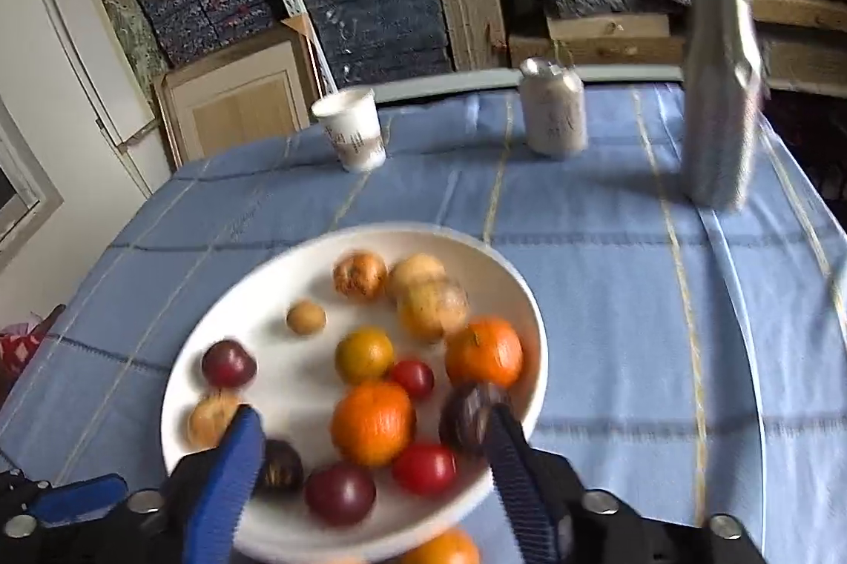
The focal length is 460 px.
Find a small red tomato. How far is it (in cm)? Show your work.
Location: (424, 469)
Edges: (391, 469), (456, 469)
Size in pixels = 456 − 391 = 65 px
Real size ≈ 3.2 cm
Depth = focal length × real size / size in pixels = 460 × 3.2 / 65 = 22.6 cm
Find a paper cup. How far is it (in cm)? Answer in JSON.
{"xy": [350, 121], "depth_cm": 47.2}
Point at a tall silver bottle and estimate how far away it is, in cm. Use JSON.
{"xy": [721, 70], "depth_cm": 23.2}
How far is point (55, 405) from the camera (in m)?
0.388
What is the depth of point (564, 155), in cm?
41.5
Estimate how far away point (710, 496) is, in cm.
17.4
